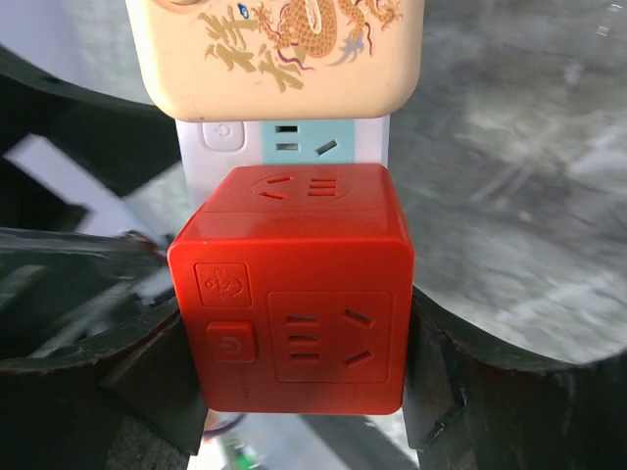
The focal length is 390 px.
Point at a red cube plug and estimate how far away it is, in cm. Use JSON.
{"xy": [292, 264], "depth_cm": 9.0}
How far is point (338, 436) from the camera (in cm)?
40.4
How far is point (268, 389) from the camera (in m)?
0.11
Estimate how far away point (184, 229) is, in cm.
9.6
